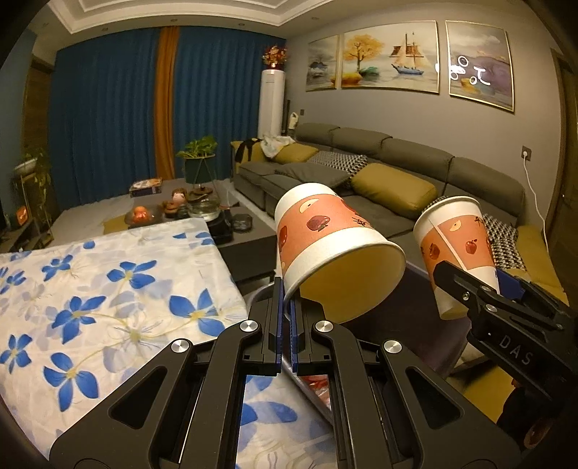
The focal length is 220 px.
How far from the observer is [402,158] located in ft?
5.13

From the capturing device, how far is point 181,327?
24.0 centimetres

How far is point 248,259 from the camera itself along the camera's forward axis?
3.186 feet

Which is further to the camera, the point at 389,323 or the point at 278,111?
the point at 278,111

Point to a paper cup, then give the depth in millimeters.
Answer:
(325, 249), 97 millimeters

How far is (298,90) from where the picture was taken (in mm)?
2771

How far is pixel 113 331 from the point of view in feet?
0.67

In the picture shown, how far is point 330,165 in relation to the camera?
6.203 ft

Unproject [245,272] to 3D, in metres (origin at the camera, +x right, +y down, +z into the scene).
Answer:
(-0.186, 0.197, 0.991)

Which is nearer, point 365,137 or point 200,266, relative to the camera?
point 200,266

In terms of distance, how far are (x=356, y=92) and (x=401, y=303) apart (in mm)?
2415

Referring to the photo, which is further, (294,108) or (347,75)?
(294,108)

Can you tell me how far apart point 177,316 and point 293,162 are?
2.15 m

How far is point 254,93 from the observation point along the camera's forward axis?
114.51 inches

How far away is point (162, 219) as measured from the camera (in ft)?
3.31

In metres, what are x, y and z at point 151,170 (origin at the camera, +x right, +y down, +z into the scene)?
(-1.891, -0.839, 2.591)

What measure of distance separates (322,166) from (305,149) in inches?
20.76

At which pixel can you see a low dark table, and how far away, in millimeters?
(256, 250), 971 millimeters

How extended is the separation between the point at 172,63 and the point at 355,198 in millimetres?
2930
